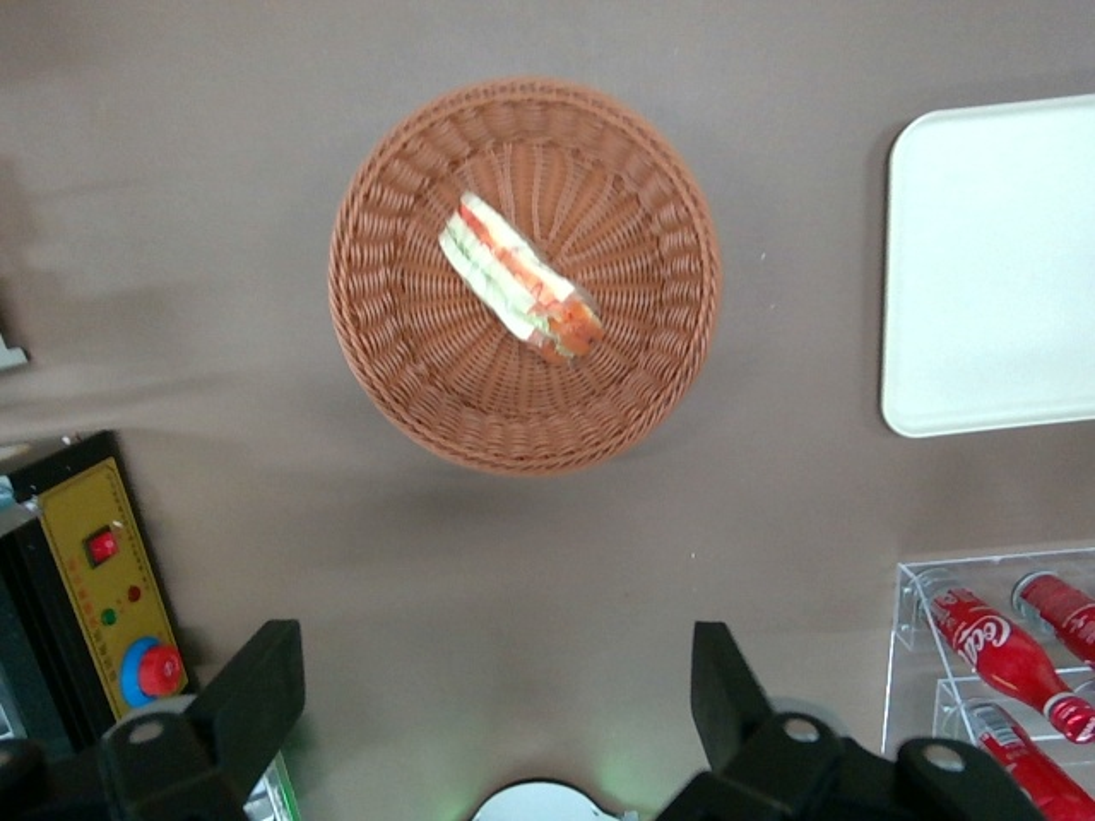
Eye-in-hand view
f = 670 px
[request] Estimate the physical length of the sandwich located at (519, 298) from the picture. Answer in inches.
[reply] Roughly 5.4 inches.
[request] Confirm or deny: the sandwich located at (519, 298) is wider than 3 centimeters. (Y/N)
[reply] Y.
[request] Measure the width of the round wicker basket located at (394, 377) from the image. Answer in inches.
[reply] Roughly 11.5 inches.
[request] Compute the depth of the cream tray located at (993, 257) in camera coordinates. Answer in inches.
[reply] Roughly 21.5 inches.
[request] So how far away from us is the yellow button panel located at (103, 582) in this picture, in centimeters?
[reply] Roughly 53.8 centimeters.
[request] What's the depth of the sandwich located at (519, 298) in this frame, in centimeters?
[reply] Roughly 43.8 centimeters.
